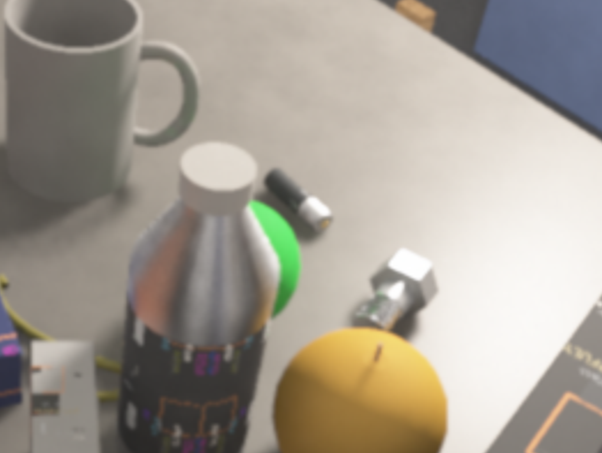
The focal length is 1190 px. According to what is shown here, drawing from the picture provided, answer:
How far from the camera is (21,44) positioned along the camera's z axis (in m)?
0.643

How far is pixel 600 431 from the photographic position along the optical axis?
20.24 inches

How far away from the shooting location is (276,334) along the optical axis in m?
0.646

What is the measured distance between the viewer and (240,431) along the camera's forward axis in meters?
0.545

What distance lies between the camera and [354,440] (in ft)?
1.708
